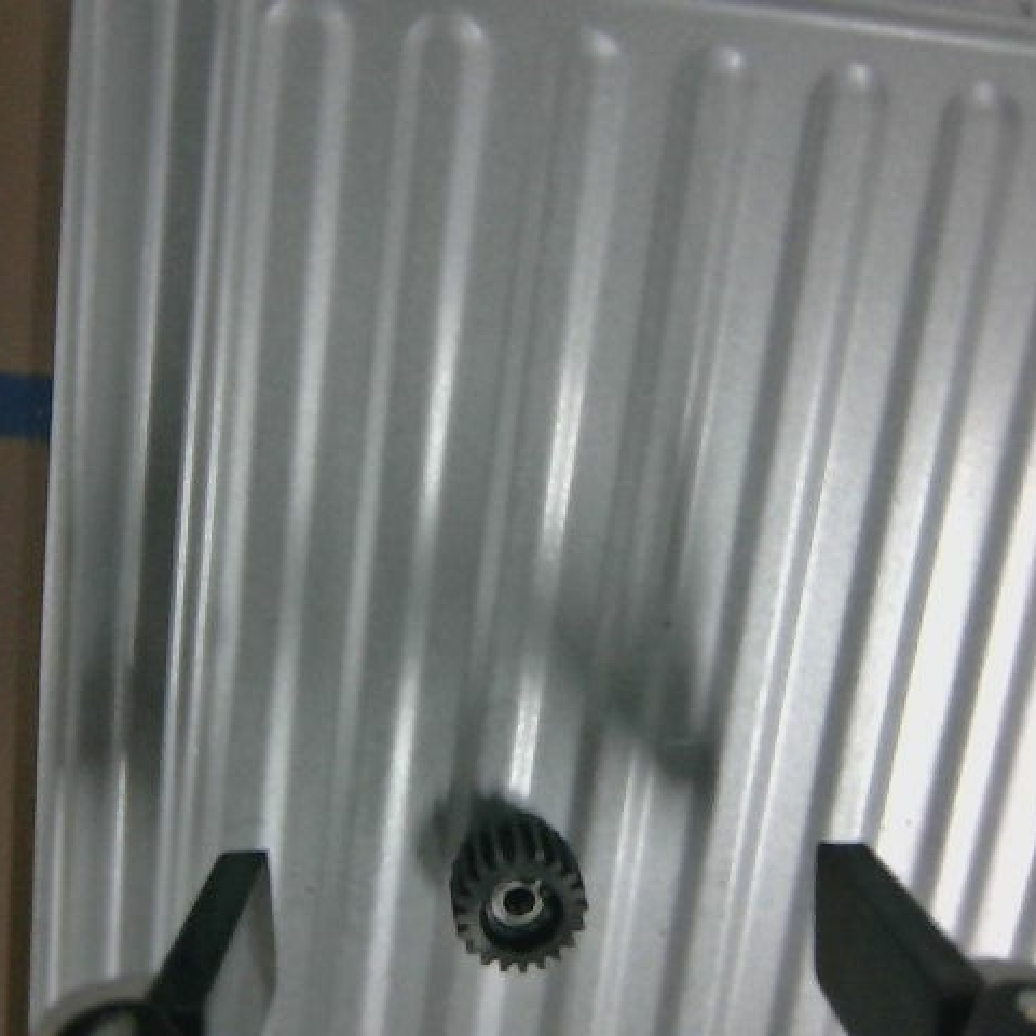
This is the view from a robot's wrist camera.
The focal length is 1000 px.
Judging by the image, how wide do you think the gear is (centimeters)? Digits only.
2.1
